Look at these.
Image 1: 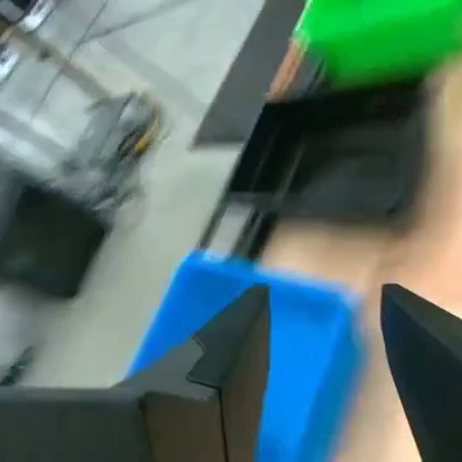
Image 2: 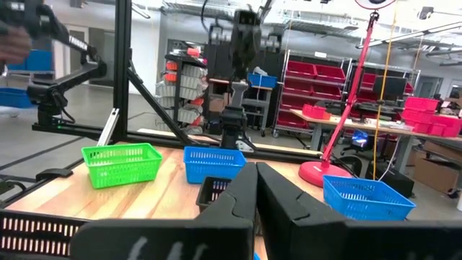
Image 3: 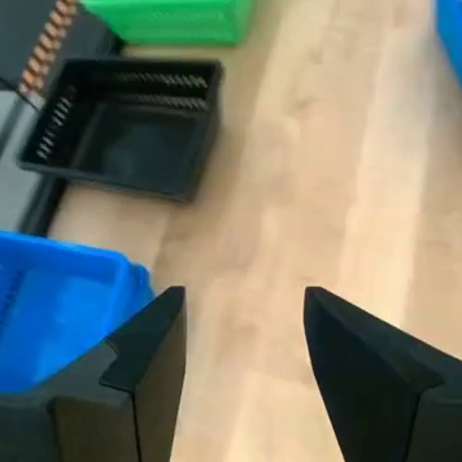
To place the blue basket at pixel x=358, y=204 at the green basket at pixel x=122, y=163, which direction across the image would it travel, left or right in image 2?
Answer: left
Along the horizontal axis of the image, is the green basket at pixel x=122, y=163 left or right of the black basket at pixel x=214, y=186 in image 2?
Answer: left
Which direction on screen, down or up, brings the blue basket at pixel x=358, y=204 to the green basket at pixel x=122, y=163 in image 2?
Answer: up
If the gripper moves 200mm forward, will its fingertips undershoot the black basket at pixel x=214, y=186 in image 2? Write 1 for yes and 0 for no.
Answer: 1
